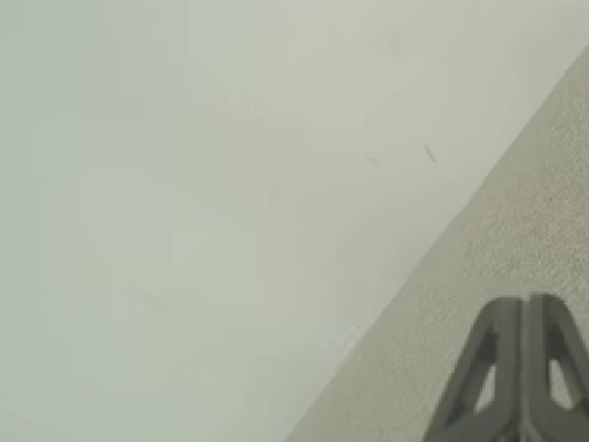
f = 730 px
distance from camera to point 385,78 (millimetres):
605
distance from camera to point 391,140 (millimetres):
623
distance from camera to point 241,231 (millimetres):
674
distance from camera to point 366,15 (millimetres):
590
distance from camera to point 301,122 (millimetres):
630
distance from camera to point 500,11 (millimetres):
570
